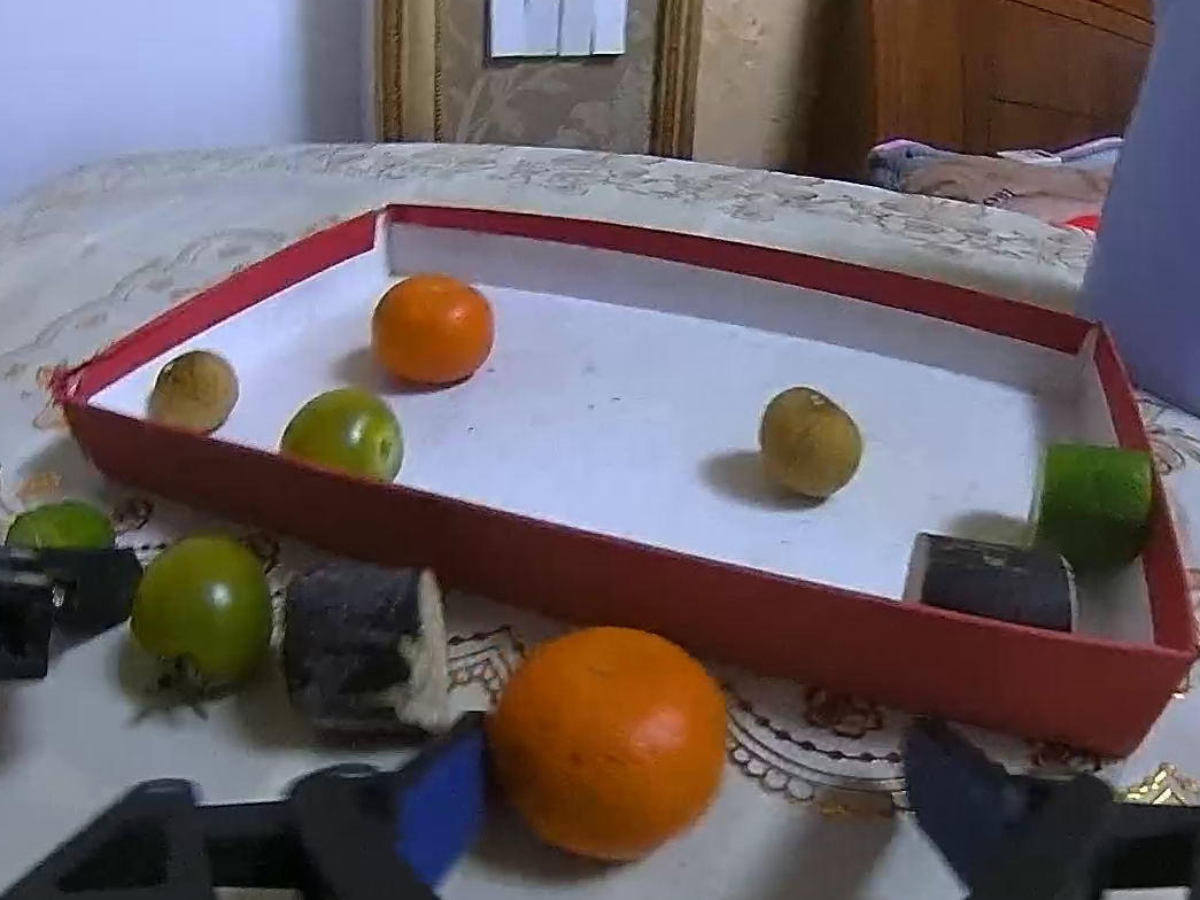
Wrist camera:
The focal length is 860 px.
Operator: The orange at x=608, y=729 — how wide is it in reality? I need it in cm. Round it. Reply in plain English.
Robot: Close to 4 cm.
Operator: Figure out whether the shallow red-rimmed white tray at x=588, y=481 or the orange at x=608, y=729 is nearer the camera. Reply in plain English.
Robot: The orange, by the look of it.
